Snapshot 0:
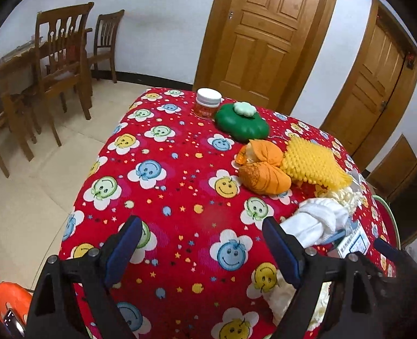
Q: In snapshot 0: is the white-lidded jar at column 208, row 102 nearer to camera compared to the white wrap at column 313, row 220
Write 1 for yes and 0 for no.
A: 0
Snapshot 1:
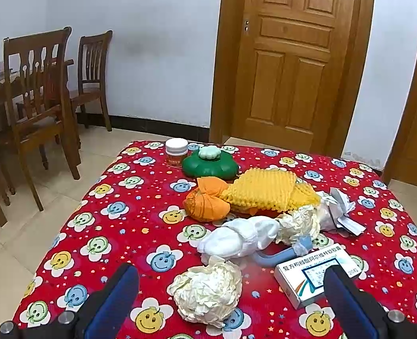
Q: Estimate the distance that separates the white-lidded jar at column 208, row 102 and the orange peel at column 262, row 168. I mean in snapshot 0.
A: I'd say 14.0 centimetres.
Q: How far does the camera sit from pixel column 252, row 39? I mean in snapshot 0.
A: Approximately 117.5 centimetres.
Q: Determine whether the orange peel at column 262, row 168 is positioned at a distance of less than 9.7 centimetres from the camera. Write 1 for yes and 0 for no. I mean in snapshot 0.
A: 0
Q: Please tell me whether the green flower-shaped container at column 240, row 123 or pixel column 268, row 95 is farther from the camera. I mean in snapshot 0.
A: That's pixel column 268, row 95.
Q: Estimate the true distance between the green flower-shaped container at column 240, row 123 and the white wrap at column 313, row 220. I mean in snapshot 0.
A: 17.1 centimetres
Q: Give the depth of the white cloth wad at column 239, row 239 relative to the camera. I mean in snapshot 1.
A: About 23.6 centimetres from the camera.
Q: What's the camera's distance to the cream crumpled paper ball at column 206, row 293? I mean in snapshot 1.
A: Around 17.2 centimetres.
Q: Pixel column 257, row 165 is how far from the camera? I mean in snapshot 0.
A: It's roughly 17.6 centimetres from the lens.
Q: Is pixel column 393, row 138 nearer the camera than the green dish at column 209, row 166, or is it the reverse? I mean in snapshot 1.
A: The green dish at column 209, row 166 is nearer the lens.
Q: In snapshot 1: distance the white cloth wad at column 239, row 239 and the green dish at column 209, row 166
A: roughly 18.1 centimetres
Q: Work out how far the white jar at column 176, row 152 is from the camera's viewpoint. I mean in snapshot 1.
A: Close to 42.4 centimetres.
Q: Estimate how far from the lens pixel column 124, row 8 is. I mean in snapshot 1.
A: About 158.0 centimetres from the camera.
